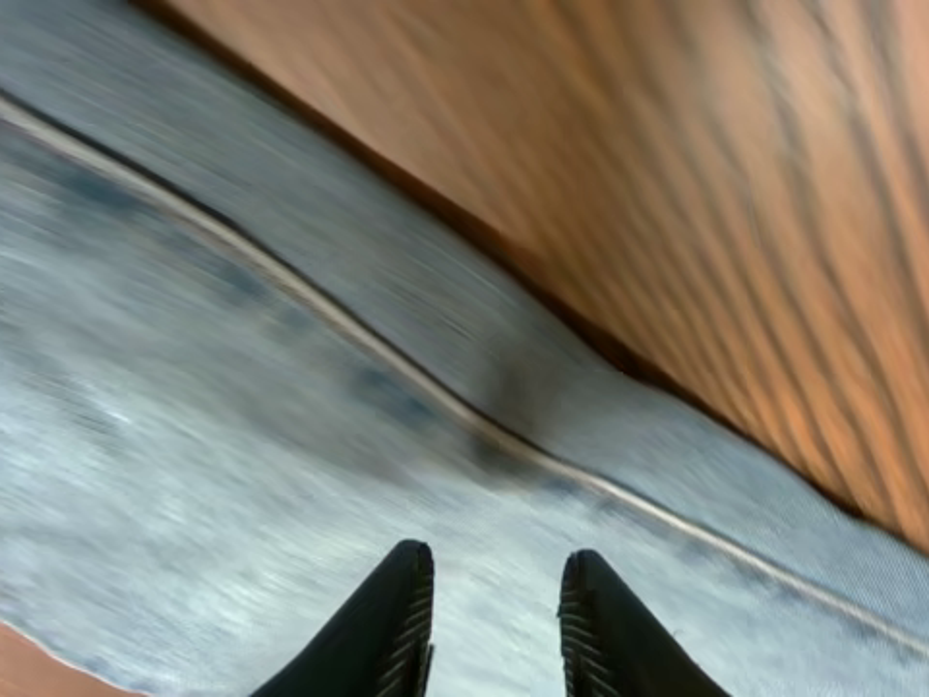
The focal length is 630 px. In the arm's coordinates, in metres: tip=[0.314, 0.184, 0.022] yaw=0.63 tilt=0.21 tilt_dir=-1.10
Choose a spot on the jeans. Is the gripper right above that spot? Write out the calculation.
Jeans: pixel (225, 384)
Going straight down, the gripper lands at: (502, 432)
Error right in the picture ~ -0.050 m
Error up in the picture ~ 0.009 m
Picture right, in the arm's axes = (cos(yaw), sin(yaw)) = (cos(0.63), sin(0.63)) = (0.808, 0.589)
Picture up, in the arm's axes = (-sin(yaw), cos(yaw)) = (-0.589, 0.808)
Move = error right * picture right + error up * picture up = -0.050 * (0.808, 0.589) + 0.009 * (-0.589, 0.808) = (-0.046, -0.022) m
New position = tip + move = (0.314, 0.184) + (-0.046, -0.022) = (0.268, 0.162) m
Length of the move = sqrt((-0.046)**2 + (-0.022)**2) = 0.051 m
Lined up (within 0.02 m)? 0.051 >= 0.02, so no
